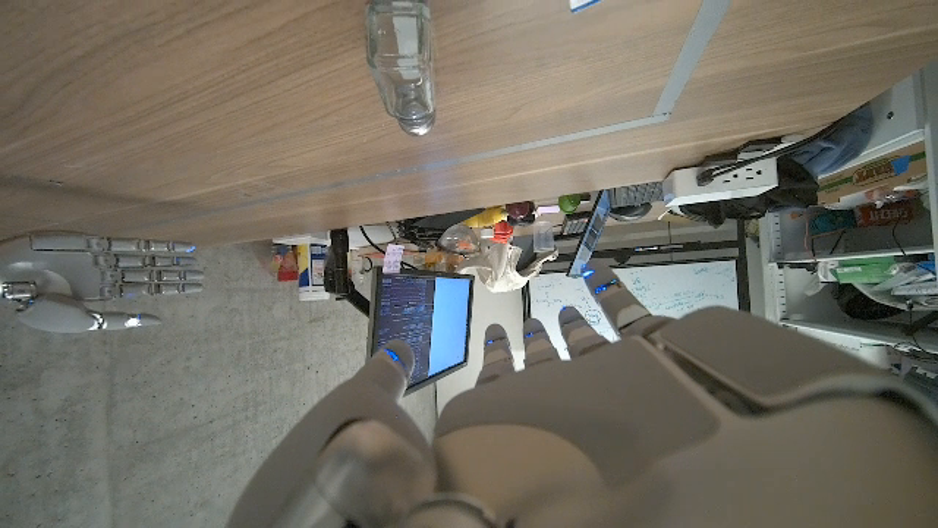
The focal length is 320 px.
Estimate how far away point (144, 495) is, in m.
0.89
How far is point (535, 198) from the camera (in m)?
0.66
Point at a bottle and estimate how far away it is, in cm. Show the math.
Pixel: (400, 59)
Edges: (371, 69), (433, 66)
Apparent size = √((433 − 371)² + (69 − 66)²) = 62 px
Actual size ≈ 3.8 cm
Depth = focal length × actual size / apparent size = 320 × 3.8 / 62 = 19.6 cm
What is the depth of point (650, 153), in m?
0.46
